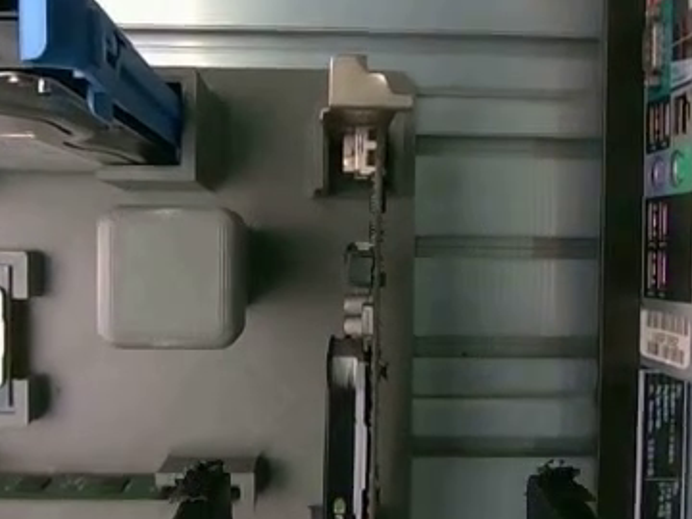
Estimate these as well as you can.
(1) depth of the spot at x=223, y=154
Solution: 29.0 cm
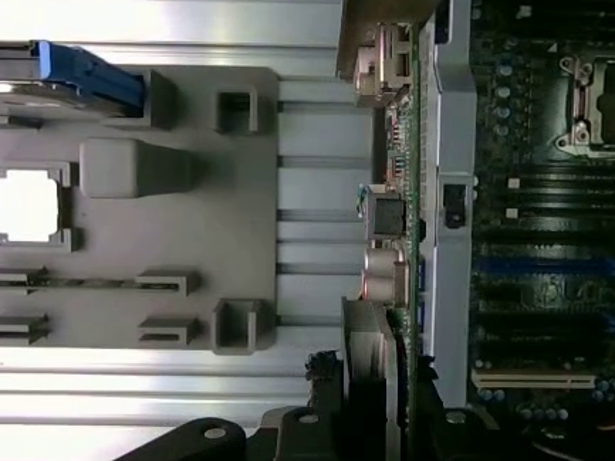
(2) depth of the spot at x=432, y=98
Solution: 25.1 cm
